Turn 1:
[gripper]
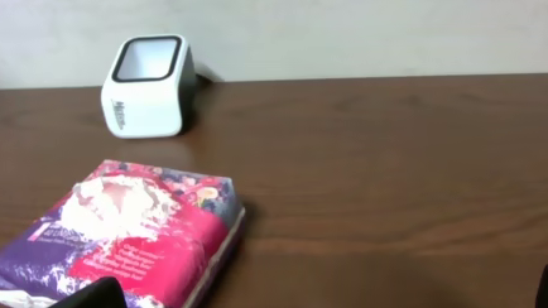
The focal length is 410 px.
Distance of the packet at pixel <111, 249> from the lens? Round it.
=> 10 inches.
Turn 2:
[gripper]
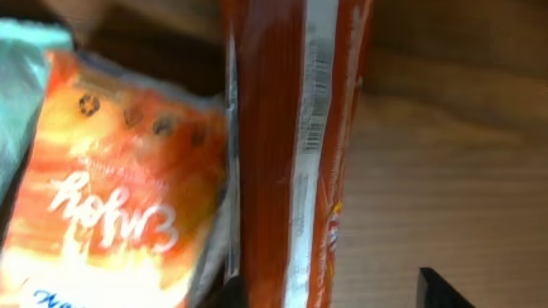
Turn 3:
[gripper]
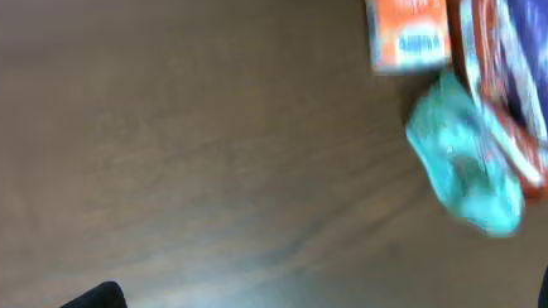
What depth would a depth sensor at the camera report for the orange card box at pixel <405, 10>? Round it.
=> 11 inches.
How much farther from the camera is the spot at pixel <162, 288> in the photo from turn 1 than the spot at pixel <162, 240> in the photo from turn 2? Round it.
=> 5 inches.
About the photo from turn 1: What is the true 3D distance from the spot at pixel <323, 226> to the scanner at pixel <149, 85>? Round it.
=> 10 inches.
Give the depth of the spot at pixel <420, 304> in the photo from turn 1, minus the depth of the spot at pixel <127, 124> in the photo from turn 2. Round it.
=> 6 inches.
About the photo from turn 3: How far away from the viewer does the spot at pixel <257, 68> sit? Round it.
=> 12 inches.
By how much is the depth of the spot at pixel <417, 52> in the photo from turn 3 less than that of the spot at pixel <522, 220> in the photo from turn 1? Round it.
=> 2 inches.
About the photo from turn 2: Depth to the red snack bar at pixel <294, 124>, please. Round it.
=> 4 inches.
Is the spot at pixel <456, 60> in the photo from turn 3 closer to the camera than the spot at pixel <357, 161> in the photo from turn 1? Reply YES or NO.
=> YES.
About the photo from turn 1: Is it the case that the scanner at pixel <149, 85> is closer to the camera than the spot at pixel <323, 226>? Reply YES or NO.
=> NO.
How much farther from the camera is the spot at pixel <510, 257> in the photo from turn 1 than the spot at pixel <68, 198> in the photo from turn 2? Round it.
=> 7 inches.
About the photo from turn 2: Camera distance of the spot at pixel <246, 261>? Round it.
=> 4 inches.
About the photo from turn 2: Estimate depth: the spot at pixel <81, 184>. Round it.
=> 4 inches.
